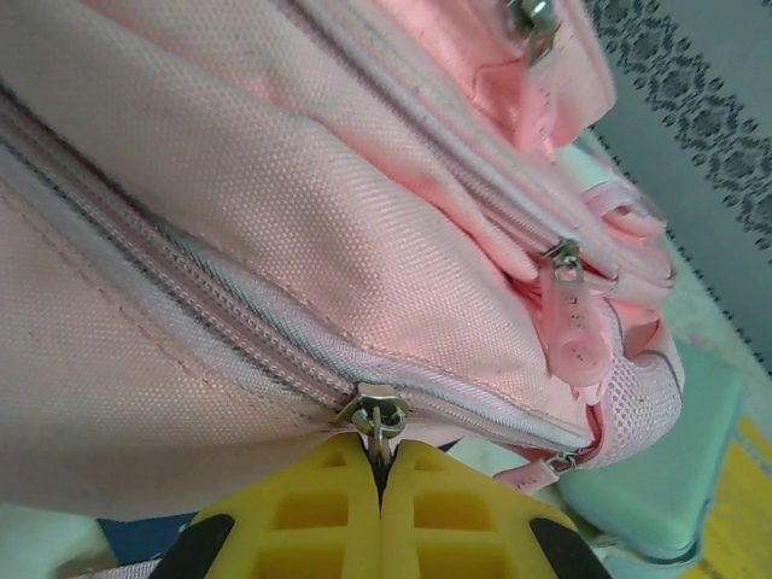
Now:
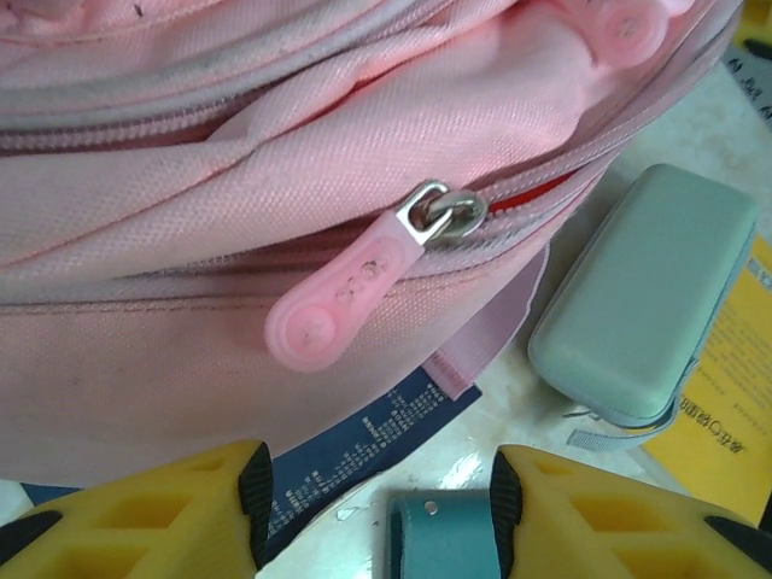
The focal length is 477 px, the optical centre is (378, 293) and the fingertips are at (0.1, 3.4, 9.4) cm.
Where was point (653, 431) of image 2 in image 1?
[679, 565]
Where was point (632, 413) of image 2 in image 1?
[661, 543]
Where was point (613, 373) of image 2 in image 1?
[641, 501]
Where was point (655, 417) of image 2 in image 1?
[681, 552]
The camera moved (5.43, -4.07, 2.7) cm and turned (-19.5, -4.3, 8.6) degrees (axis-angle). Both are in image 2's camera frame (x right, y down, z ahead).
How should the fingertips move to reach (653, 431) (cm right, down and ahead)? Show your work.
In image 1: (679, 565)
Lens distortion: small
With the camera's turn undone = (679, 565) rotated by (19.5, 4.3, -8.6) degrees = (719, 342)
Shift in y = 342 − 431 = -89 px
Pixels from centre = 342 − 293 = 49 px
Depth = (focal length × move down − pixels from centre × move ahead) ÷ shift = (477 × (-4.07) − 49 × 2.7) ÷ (-89) = (-1941.39 − 132.3) ÷ (-89) = -2073.69 ÷ (-89) = 23.3 cm
Right of the camera ≈ 13.6 cm
Down from the camera ≈ 6.8 cm
From the fingertips = (right, down, depth) − fingertips = (13.6, 6.8, 23.3) − (0.1, 3.4, 9.4) = (13.5, 3.4, 13.9) cm
Would closing now pinch that exact spot? no
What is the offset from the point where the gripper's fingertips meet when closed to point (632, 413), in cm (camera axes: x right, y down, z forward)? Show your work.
In image 1: (661, 543)
Lens distortion: small
With the camera's turn undone = (661, 543) rotated by (19.5, 4.3, -8.6) degrees = (703, 325)
Shift in y = 325 − 413 = -88 px
Pixels from centre = 325 − 293 = 32 px
Depth = (focal length × move down − pixels from centre × move ahead) ÷ shift = (477 × (-4.07) − 32 × 2.7) ÷ (-88) = (-1941.39 − 86.4) ÷ (-88) = -2027.79 ÷ (-88) = 23.0 cm
Right of the camera ≈ 12.4 cm
Down from the camera ≈ 5.9 cm
From the fingertips = (right, down, depth) − fingertips = (12.4, 5.9, 23.0) − (0.1, 3.4, 9.4) = (12.3, 2.5, 13.6) cm
Would closing now pinch that exact spot? no
